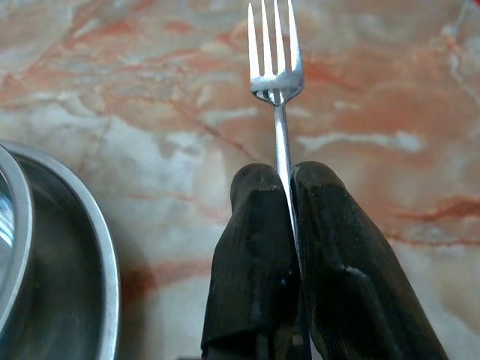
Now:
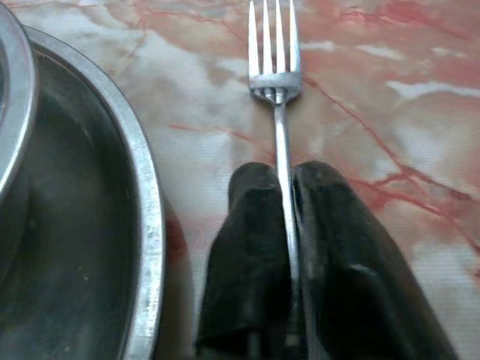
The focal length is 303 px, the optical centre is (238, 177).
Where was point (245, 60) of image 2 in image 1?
[188, 132]
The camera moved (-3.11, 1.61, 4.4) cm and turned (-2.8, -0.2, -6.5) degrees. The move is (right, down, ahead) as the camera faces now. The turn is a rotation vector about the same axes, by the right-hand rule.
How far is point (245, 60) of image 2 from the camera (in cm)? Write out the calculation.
In image 1: (188, 132)
Lens distortion: small
With the camera's turn undone = (188, 132) rotated by (2.8, 0.2, 6.5) degrees = (195, 111)
Disparity in y = 111 − 60 = 51 px
Pixels from centre = 111 − 177 = -66 px
Depth = (focal length × move down − pixels from centre × move ahead) ÷ disparity = (303 × 1.61 − (-66) × 4.4) ÷ 51 = (487.83 − (-290.4)) ÷ 51 = 778.23 ÷ 51 = 15.3 cm
